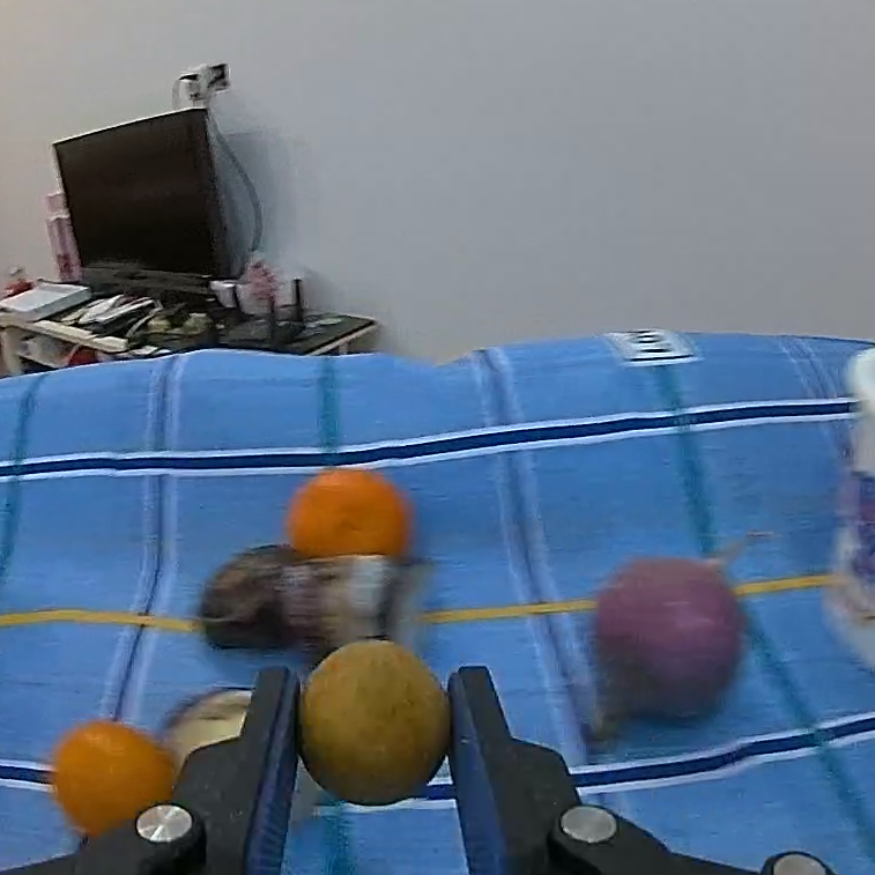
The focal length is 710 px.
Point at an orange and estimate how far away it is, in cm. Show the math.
Location: (341, 509)
Opposite edges: (288, 512), (410, 512)
Size in pixels = 410 - 288 = 122 px
Actual size ≈ 4.7 cm
Depth = focal length * actual size / size in pixels = 710 * 4.7 / 122 = 27.4 cm
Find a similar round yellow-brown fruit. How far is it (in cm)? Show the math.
Location: (372, 707)
Opposite edges: (374, 640), (374, 805)
Size in pixels = 805 - 640 = 165 px
Actual size ≈ 2.8 cm
Depth = focal length * actual size / size in pixels = 710 * 2.8 / 165 = 12.0 cm
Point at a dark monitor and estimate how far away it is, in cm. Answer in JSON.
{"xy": [141, 186], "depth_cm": 170.8}
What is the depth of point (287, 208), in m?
1.604
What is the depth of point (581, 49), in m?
0.980
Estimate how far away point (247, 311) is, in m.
1.563
